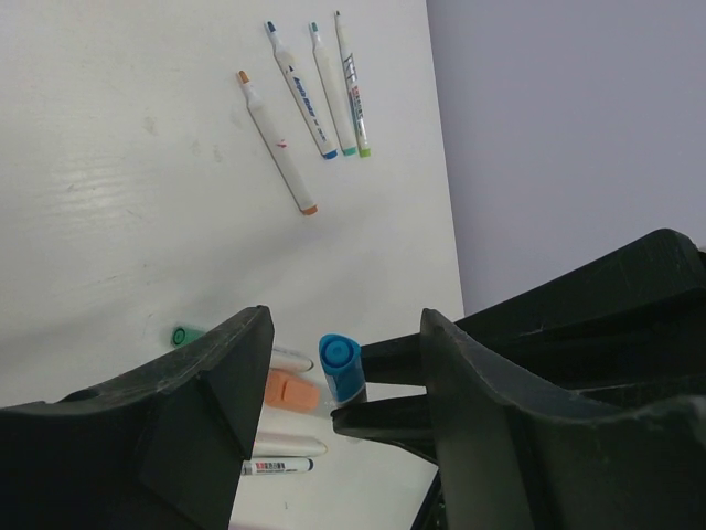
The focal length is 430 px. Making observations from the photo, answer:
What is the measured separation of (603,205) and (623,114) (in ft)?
0.416

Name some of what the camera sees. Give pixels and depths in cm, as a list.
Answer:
- blue cap [340,368]: 12.7 cm
- green cap [182,334]: 23.3 cm
- table [132,221]: 21.4 cm

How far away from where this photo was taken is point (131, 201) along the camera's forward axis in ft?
0.703

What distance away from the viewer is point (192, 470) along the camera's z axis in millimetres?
82

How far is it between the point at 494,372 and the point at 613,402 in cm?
6.1

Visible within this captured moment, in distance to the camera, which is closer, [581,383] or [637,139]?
[581,383]

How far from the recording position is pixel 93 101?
0.653 ft

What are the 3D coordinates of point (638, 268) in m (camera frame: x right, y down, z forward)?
(0.087, 0.000, 0.133)

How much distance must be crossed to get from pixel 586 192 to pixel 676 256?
573 mm

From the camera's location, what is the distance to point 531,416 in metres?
0.055

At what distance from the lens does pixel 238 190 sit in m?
0.279

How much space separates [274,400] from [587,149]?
57.1cm

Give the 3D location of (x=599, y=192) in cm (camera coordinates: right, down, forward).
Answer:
(35.3, -11.2, 62.6)

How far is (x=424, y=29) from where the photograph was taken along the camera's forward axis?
0.607 m

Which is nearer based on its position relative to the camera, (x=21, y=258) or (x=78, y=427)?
(x=78, y=427)

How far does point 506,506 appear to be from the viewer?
0.222ft

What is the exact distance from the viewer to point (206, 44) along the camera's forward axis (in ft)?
0.851

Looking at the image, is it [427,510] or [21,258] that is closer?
[21,258]
